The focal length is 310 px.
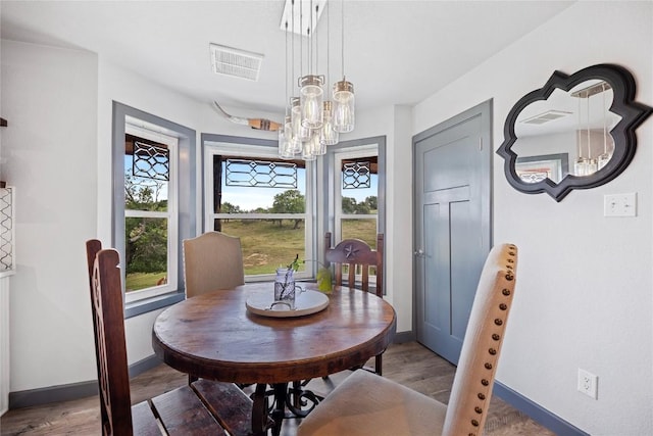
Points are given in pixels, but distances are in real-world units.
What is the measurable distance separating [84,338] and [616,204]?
10.8ft

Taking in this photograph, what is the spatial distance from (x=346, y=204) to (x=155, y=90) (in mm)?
2151

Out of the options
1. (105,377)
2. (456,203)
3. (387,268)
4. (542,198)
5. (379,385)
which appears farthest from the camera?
(387,268)

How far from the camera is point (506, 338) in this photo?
7.00 feet

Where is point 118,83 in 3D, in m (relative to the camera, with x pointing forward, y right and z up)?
(2.33, -1.58, 1.03)

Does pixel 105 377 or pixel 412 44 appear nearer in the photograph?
pixel 105 377

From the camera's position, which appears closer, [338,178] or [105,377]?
[105,377]

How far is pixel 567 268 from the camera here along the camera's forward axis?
5.68 ft

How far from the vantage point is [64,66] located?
2094 millimetres

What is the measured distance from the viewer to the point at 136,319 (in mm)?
2447

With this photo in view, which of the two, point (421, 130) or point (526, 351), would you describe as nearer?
point (526, 351)

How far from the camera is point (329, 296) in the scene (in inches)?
71.2

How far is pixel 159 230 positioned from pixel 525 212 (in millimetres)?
2987

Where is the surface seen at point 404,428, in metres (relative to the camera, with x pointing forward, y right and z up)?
(1.05, 0.27, -0.72)

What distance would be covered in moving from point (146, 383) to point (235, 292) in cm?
120

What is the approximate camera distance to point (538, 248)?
191 cm

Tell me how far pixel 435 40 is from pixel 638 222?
1515 millimetres

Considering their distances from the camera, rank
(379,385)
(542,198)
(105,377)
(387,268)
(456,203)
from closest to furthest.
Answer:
(105,377), (379,385), (542,198), (456,203), (387,268)

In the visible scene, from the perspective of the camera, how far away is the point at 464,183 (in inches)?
99.2

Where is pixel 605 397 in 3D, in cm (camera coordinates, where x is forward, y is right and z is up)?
(154, 140, -90)

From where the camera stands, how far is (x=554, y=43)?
1.80 m

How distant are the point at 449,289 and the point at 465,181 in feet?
3.11

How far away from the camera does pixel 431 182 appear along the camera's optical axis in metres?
2.91
